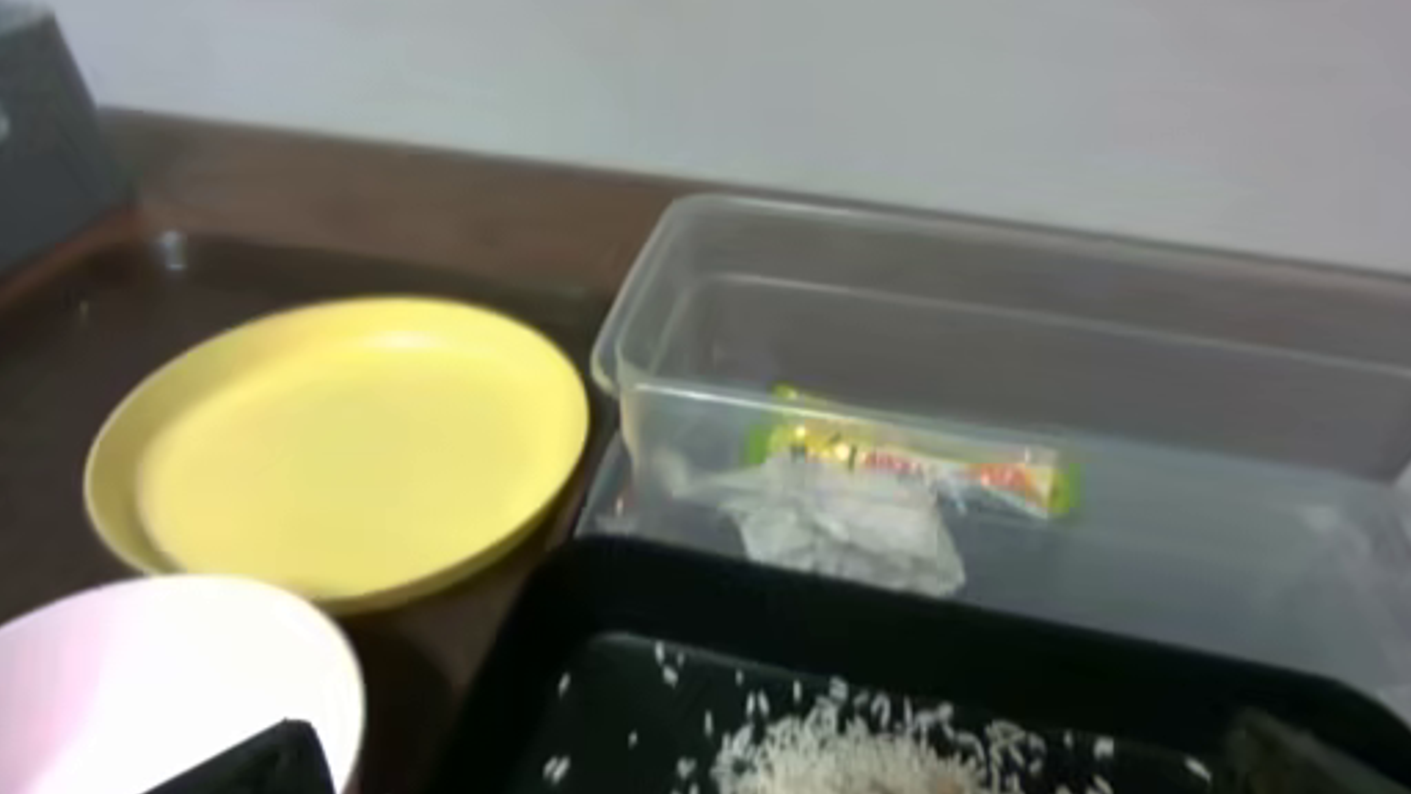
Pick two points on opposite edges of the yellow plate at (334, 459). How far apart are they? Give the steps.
True size ≈ 18.0 cm
Opposite edges: (92, 454), (577, 454)
Apparent size = 577 - 92 = 485 px
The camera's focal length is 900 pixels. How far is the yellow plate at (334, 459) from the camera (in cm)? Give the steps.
Depth = focal length × true size / apparent size = 900 × 18.0 / 485 = 33.4 cm
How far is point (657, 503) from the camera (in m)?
0.30
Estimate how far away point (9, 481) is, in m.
0.34
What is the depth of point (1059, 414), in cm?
38.7
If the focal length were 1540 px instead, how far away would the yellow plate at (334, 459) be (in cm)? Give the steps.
Depth = focal length × true size / apparent size = 1540 × 18.0 / 485 = 57.2 cm
